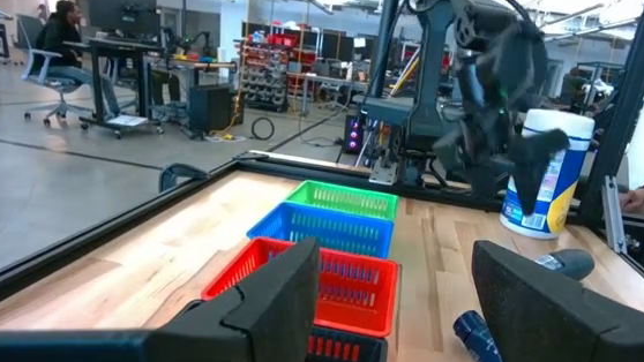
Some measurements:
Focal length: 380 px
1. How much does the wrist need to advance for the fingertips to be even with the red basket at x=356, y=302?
21.2 centimeters more.
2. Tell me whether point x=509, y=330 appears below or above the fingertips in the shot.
Point x=509, y=330 appears below the fingertips in the shot.
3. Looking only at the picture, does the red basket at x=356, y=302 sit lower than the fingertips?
Yes.
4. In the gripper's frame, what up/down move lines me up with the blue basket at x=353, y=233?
For the arm to point straight at the blue basket at x=353, y=233, its up/down shift in the tool frame is 13.6 centimeters down.
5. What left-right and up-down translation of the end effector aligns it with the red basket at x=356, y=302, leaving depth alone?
Just 1.8 centimeters to the left and 17.6 centimeters down.
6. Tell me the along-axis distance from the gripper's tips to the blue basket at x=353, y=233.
Around 28.4 centimeters to go.
